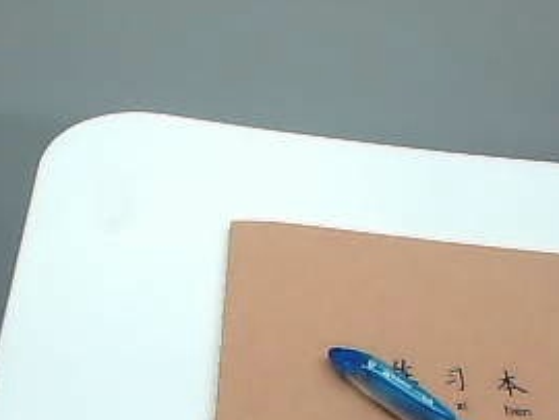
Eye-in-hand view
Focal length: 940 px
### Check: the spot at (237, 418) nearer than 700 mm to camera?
yep

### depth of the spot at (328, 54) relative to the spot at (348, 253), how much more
435 mm

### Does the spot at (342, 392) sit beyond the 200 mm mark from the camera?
yep

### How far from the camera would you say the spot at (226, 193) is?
445 mm

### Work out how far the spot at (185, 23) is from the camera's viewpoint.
830 mm

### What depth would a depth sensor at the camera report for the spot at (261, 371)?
363 mm

